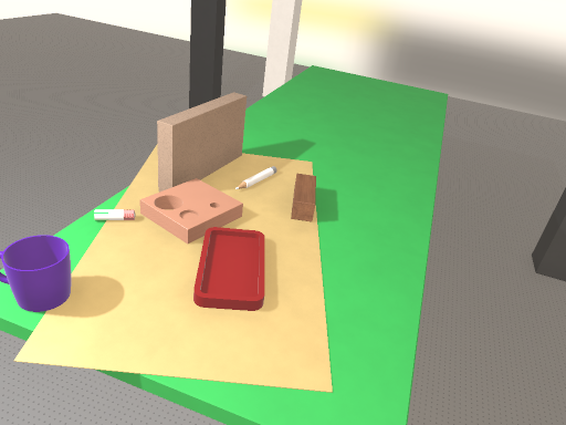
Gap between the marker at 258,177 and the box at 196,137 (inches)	3.2
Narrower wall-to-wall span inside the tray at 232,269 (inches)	3.3
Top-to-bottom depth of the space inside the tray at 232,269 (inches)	0.4
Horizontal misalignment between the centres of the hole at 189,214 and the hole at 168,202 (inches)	2.2
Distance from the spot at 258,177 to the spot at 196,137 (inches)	6.3
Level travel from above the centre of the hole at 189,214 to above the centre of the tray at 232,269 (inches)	5.2
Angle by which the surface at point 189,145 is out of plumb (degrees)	0
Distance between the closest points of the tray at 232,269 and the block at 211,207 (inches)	0.3
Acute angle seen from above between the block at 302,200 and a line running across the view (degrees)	86
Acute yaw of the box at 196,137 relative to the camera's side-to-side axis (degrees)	63
